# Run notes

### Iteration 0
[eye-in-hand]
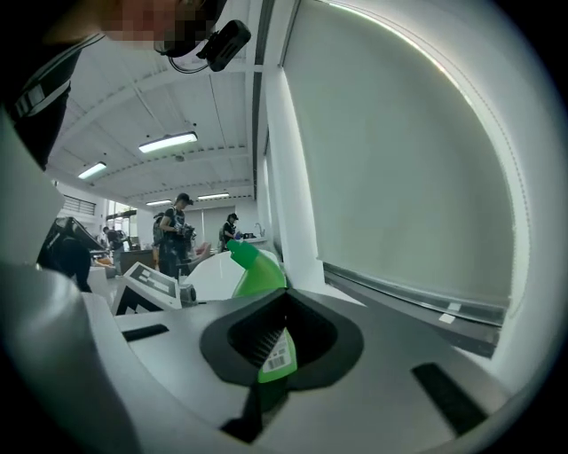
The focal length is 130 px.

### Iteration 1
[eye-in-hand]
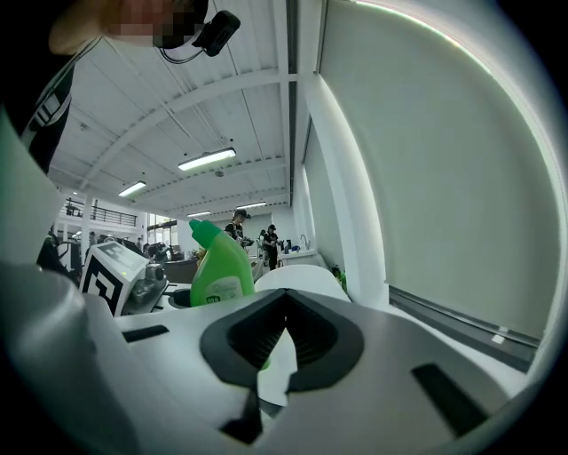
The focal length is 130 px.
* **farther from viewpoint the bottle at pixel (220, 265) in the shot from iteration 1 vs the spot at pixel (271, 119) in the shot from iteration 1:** the spot at pixel (271, 119) in the shot from iteration 1
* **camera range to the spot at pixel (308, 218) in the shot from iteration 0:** 78 centimetres
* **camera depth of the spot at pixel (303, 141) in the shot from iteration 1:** 201 centimetres
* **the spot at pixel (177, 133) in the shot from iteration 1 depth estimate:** 159 centimetres
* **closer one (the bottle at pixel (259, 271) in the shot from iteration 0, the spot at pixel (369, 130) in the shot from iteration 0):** the bottle at pixel (259, 271) in the shot from iteration 0
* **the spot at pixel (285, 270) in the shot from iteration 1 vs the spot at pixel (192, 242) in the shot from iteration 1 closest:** the spot at pixel (285, 270) in the shot from iteration 1
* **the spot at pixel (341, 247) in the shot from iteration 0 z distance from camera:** 53 centimetres
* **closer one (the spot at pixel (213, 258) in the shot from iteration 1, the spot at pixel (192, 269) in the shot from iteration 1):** the spot at pixel (213, 258) in the shot from iteration 1
